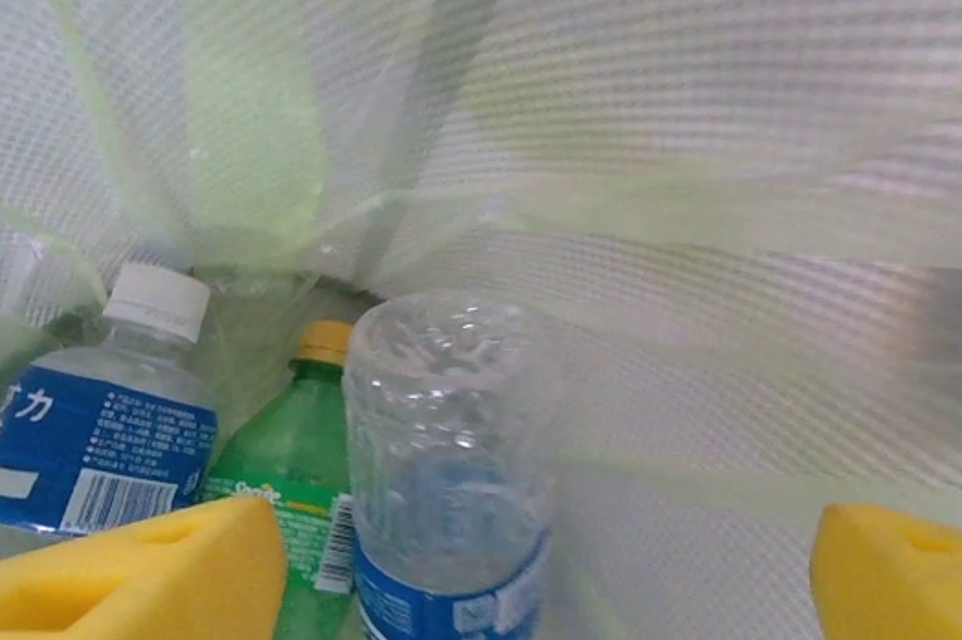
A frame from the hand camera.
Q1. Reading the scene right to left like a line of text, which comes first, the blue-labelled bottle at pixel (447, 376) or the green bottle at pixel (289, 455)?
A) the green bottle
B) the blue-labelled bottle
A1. B

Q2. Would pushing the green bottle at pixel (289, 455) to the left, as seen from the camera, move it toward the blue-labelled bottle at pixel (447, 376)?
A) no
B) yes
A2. A

